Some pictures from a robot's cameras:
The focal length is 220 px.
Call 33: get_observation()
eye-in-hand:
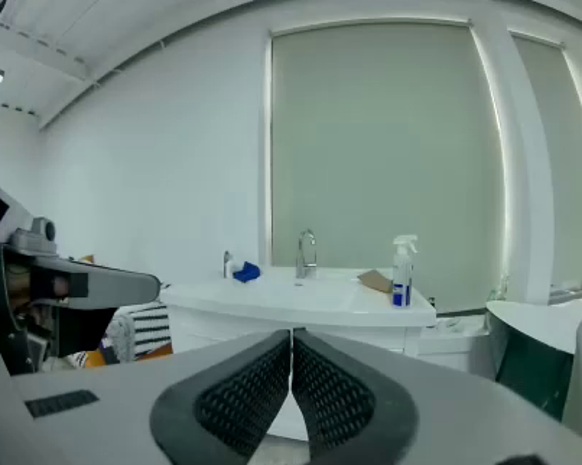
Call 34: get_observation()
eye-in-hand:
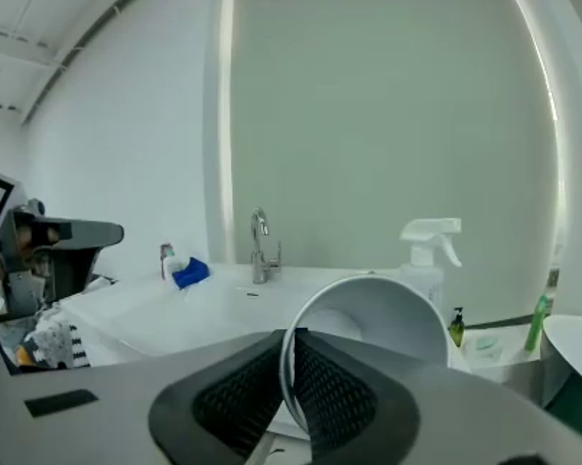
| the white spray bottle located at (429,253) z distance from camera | 25 cm |
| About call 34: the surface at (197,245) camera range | 88 cm |
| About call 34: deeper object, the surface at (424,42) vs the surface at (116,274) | The surface at (116,274) |
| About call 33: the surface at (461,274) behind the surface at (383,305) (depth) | 43 cm |
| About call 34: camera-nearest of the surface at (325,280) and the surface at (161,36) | The surface at (325,280) |
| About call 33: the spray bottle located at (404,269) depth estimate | 65 cm |
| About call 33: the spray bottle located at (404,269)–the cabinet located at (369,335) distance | 24 cm |
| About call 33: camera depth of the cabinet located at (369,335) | 65 cm |
